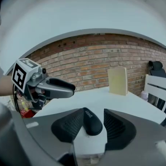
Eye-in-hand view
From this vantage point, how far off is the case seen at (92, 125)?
That's 163mm.
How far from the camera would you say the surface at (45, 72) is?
The surface at (45, 72) sits about 168mm away.
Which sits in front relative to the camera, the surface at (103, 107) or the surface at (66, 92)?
The surface at (66, 92) sits closer.
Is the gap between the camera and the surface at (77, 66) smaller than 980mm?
yes
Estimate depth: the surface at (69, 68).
That's 662mm.
